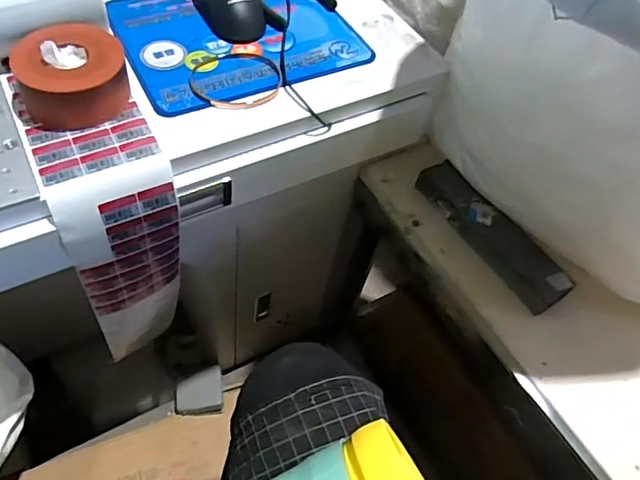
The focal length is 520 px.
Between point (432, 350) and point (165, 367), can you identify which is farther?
point (165, 367)

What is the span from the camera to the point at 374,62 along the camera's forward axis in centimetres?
59.1

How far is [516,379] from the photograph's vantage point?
54.2 cm

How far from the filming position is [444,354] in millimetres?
795

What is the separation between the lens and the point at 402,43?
61.4 cm

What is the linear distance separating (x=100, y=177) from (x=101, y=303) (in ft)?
0.578

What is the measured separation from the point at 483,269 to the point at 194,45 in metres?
0.402

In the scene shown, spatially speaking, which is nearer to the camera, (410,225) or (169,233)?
(169,233)

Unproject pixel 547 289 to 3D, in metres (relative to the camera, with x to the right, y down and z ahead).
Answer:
(0.234, 0.051, 0.562)

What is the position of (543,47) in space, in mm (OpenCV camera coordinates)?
(174, -150, 425)

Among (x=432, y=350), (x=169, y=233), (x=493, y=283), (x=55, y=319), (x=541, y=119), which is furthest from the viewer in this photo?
(x=55, y=319)

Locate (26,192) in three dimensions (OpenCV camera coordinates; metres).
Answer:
(-0.246, -0.040, 0.421)

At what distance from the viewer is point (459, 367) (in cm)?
75.8

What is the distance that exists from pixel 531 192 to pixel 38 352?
93.7 cm

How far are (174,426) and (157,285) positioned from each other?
14.41 inches

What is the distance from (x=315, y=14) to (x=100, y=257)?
14.61 inches

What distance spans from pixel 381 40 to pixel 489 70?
16.6 cm

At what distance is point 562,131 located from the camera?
44.5 cm

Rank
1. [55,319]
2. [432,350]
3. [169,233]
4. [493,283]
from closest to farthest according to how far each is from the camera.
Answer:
[169,233] < [493,283] < [432,350] < [55,319]

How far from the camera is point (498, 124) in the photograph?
0.512 metres

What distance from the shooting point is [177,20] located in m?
0.582

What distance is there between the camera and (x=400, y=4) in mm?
908
